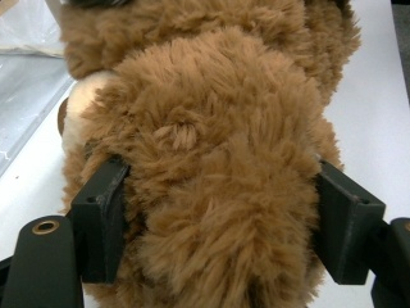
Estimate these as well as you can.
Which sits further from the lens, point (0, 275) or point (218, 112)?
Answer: point (218, 112)
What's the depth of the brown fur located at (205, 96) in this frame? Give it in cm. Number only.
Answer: 8.3
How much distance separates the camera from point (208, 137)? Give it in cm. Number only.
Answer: 8.1
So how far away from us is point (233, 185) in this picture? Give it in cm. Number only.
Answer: 7.6
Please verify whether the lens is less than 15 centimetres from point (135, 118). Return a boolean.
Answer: True
